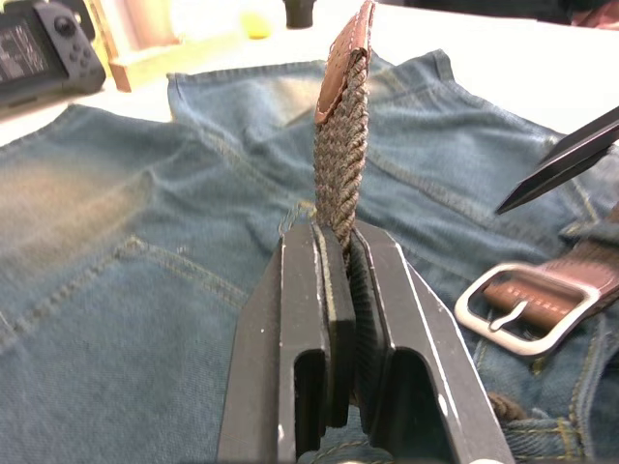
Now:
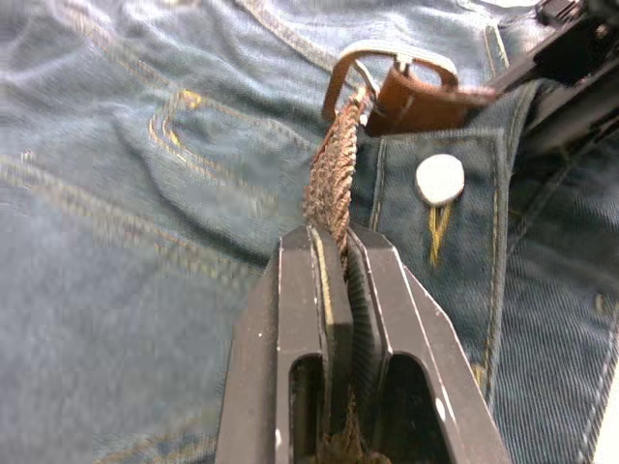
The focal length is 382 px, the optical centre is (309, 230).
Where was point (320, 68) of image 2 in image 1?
[407, 183]
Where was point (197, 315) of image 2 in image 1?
hidden
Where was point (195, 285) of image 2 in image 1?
hidden
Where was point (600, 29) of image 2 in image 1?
out of view
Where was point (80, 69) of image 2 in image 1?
[218, 181]
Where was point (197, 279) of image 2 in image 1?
hidden
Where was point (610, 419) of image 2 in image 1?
out of view
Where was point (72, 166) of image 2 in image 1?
[217, 261]
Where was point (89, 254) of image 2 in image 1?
hidden
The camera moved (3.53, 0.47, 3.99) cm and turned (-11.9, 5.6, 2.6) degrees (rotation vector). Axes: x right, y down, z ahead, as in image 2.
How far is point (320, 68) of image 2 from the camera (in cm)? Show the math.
Match in image 1: (407, 183)
Lens distortion: small
Corrected for the turn = (407, 183) rotated by (11.9, -5.6, -2.6) degrees = (368, 97)
Disparity in x = 368 - 320 = 48 px
Pixels from centre = 368 - 309 = 59 px
Depth = (focal length * move right - pixels from centre * move ahead) / disparity = (382 * 3.53 - 59 * 3.99) / 48 = (1348.46 - 235.41) / 48 = 1113.05 / 48 = 23.2 cm
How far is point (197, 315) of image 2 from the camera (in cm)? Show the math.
Match in image 1: hidden, so can't triangulate
Depth: about 13.8 cm
